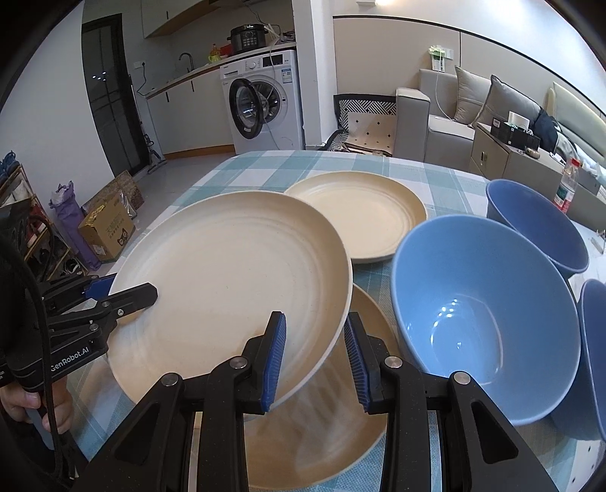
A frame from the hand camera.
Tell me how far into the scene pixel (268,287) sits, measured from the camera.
Around 0.161 metres.
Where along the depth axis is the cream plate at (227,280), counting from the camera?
Around 0.167 metres.
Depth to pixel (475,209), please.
Around 0.319 metres.
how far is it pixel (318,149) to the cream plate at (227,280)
Around 1.632 metres.
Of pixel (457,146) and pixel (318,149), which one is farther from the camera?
Pixel (318,149).
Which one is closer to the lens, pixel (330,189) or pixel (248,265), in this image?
Pixel (248,265).
